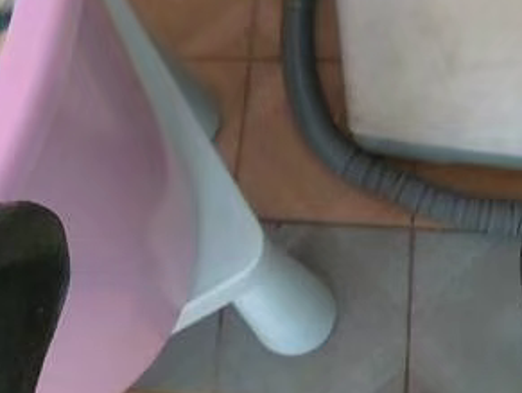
Question: Determine whether the grey drain hose near [386, 173] is positioned farther from the camera than the surface at [286, 311]. Write 1 for yes and 0 for no.
Answer: 1

Question: In terms of distance from the camera, by what margin does the surface at [467, 248] exceed the surface at [30, 284]? Give it in millimeters. No need to be exact.
Answer: I'd say 663 mm.

Question: What distance is the surface at [422, 174] from the camera at? Give it in millimeters. No need to be exact.
Answer: Approximately 775 mm.

